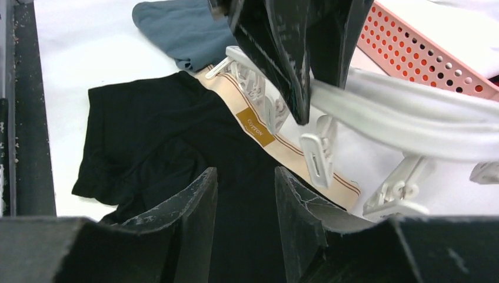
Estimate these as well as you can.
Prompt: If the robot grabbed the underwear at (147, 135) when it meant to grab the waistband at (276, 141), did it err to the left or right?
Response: left

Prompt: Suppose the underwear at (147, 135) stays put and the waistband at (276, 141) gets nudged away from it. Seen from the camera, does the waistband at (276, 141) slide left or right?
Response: right

